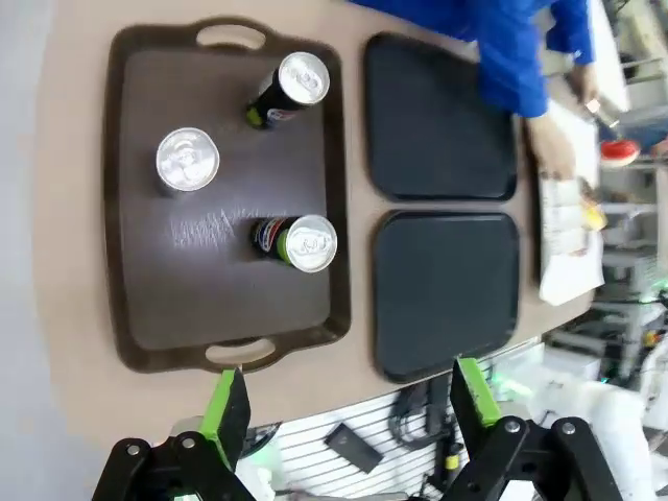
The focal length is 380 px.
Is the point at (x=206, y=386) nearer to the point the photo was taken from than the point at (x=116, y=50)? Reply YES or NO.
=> NO
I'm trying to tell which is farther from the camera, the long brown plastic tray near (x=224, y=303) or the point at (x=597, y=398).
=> point at (x=597, y=398)
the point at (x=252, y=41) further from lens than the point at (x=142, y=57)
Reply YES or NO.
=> YES
